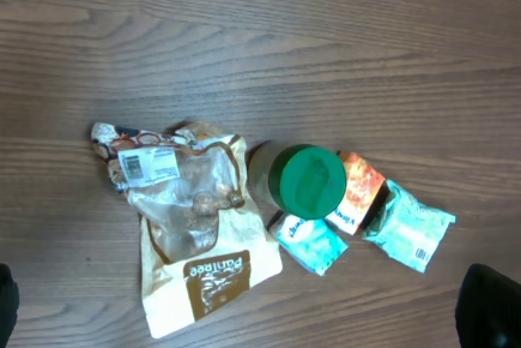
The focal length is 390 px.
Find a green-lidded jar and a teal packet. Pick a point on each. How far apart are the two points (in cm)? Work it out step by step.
Green-lidded jar: pixel (297, 174), depth: about 33.7 cm
Teal packet: pixel (406, 229), depth: about 43.8 cm
Offset in the image plane: about 16.1 cm
Depth offset = 43.8 - 33.7 = 10.1 cm
Distance = sqrt(offset in the image plane^2 + depth offset^2) = sqrt(16.1^2 + 10.1^2) = 19.0 cm
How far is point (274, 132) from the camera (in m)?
0.419
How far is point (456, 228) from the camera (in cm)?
49.2
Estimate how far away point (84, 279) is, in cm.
38.4
